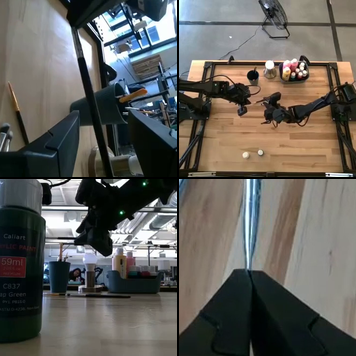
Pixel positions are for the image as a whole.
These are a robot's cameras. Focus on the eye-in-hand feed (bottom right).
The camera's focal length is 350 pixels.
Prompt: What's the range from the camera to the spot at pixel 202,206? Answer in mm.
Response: Roughly 250mm

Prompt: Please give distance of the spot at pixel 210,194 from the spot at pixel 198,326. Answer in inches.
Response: Roughly 7.7in

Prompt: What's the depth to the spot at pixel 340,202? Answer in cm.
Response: Roughly 28.2cm

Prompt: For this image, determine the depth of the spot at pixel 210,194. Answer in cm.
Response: Roughly 25.3cm

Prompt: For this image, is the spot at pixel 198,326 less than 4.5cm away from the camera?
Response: No

